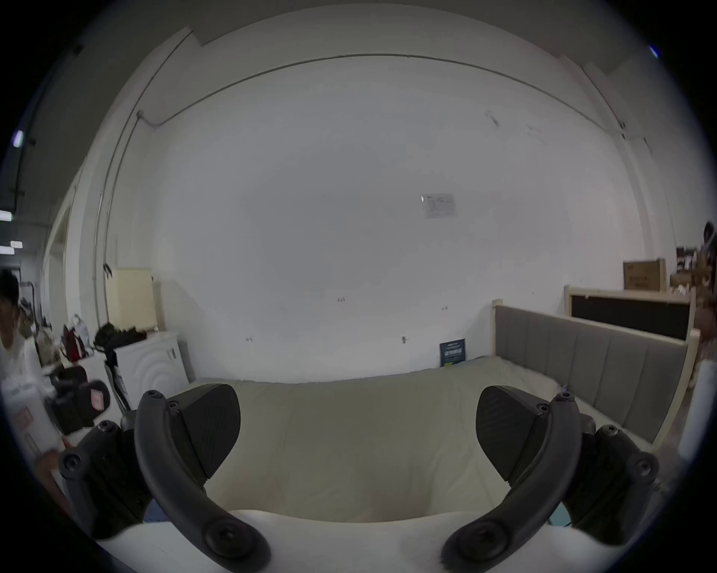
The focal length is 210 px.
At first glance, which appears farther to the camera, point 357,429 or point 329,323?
point 329,323

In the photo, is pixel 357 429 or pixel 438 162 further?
pixel 438 162

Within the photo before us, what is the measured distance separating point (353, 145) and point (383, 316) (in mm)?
1126

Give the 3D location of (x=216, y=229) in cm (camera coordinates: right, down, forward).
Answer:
(-99.9, -40.5, 123.8)

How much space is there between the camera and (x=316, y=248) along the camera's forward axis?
1223 millimetres

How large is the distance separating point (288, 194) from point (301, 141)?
42.1cm

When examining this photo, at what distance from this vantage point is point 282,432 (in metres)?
0.667

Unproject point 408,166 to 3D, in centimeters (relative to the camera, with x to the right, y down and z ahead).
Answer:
(31.9, -77.0, 119.7)

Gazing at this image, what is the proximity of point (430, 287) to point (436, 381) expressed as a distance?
54.1 centimetres

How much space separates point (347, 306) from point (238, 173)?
1.229 metres

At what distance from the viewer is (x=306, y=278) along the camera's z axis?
1.227m

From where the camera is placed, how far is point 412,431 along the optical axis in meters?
0.617

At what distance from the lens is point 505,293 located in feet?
3.907

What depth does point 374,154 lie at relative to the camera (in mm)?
1201

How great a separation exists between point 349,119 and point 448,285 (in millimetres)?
1328

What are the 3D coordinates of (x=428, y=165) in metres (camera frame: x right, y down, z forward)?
(0.455, -0.795, 1.194)

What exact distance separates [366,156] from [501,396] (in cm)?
144.2

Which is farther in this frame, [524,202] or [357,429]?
[524,202]

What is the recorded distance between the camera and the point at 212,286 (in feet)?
4.089

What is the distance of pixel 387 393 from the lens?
0.939m

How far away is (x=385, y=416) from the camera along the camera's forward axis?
29.06 inches
